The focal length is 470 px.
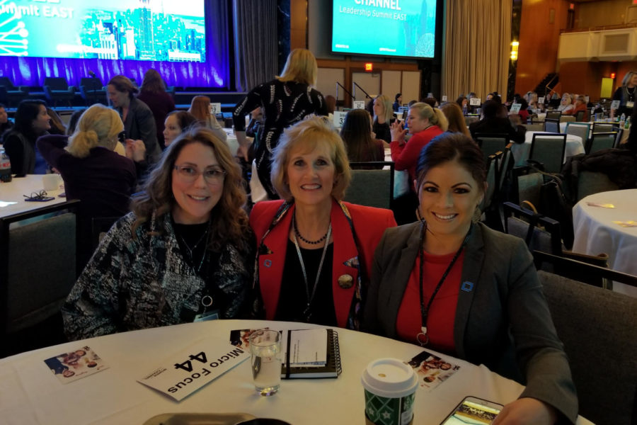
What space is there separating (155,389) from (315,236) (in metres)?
0.83

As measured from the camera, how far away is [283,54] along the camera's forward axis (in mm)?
11062

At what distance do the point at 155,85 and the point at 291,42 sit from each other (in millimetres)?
6105

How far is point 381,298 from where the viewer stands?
1449mm

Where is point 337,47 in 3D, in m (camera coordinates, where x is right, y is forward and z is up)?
(0.47, 11.27, 3.97)

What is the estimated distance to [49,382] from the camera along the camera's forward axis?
1.10 m

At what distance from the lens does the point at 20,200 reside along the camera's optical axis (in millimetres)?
2955

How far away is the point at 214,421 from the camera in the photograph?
942mm

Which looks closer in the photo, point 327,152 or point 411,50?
point 327,152

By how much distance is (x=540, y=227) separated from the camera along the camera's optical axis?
2084mm

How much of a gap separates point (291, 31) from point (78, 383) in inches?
413

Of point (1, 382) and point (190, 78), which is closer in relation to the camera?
point (1, 382)

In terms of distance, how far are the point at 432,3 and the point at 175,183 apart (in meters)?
13.0

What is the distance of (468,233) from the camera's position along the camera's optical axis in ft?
4.54

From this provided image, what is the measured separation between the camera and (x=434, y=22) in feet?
42.5

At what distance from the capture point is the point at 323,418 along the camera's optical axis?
0.97 m

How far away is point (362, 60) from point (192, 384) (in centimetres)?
1175

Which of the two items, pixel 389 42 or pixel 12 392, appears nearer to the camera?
pixel 12 392

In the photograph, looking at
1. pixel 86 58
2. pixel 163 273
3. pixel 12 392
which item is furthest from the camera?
pixel 86 58

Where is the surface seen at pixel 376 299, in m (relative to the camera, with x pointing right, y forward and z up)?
(0.18, 1.50, -0.28)

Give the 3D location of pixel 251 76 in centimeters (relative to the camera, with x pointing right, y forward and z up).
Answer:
(-156, 1094, 317)

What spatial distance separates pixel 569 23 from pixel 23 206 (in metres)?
19.7

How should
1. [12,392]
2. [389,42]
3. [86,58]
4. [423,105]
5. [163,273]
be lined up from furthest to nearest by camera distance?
[389,42] → [86,58] → [423,105] → [163,273] → [12,392]
